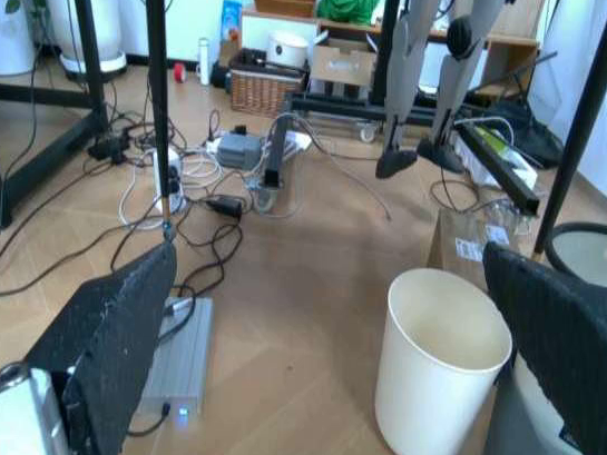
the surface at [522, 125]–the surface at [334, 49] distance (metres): 1.11
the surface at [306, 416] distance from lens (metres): 0.81
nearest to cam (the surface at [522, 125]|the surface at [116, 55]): surface at [522, 125]
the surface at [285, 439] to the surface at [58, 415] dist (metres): 0.76
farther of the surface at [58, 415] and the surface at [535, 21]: surface at [535, 21]
